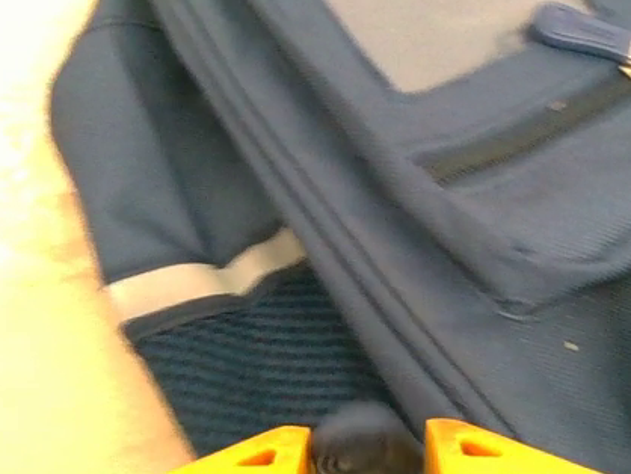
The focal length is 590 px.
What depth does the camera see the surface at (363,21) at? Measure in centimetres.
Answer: The depth is 16 cm.
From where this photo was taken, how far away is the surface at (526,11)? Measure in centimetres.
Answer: 17 cm, roughly.
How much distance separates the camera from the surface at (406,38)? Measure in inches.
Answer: 6 in or so.
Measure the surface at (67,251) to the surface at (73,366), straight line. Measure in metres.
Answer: Close to 0.04 m.
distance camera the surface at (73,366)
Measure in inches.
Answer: About 7 in from the camera.
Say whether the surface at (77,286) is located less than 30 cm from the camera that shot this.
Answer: yes
